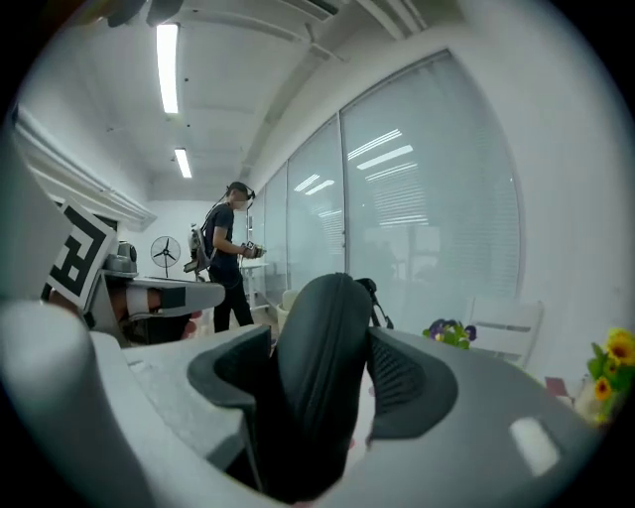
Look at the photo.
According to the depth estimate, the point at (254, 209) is 3.53 m from the camera.
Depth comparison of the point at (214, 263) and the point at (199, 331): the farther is the point at (199, 331).
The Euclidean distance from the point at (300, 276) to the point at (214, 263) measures 0.95 m.
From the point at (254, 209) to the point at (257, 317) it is 2.61 m.
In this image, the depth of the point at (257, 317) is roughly 2.15 m.
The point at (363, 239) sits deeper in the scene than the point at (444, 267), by 0.41 m.
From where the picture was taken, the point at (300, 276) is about 1.79 m away.
